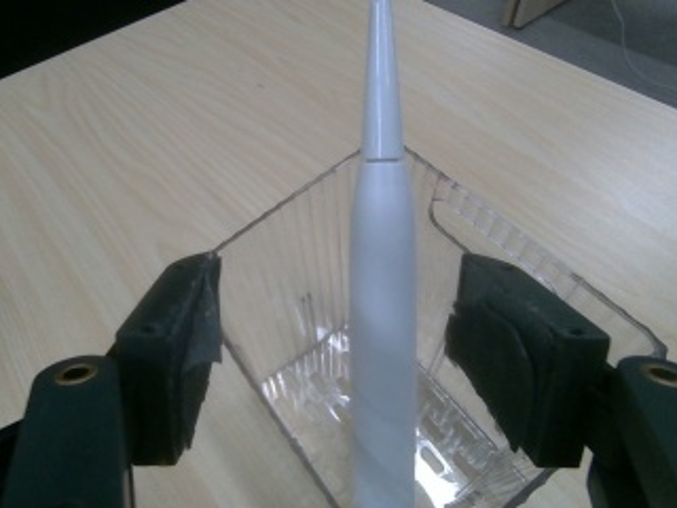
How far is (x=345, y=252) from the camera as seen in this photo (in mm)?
204

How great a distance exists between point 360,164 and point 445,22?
348 millimetres

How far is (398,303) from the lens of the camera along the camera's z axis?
15.8 centimetres

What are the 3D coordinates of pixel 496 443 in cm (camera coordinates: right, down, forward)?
(7.1, 8.6, 21.7)

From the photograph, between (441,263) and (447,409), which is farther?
(447,409)

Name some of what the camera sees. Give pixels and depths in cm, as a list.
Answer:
- toothbrush (381, 318): 15.7 cm
- box (314, 307): 21.7 cm

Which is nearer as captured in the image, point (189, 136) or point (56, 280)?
point (56, 280)

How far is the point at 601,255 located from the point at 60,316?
0.320m

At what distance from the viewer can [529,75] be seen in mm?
388

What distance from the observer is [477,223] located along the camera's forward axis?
153mm

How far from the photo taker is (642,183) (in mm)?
317

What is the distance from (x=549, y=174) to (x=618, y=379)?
28.0 centimetres

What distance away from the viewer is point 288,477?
8.27 inches

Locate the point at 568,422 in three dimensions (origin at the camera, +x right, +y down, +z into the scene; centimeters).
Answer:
(3.6, 2.7, 7.6)

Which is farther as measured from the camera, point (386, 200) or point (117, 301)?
point (117, 301)

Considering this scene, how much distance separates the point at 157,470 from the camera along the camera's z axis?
211mm

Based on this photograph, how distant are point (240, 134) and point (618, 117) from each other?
281 mm

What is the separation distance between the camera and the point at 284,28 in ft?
1.440
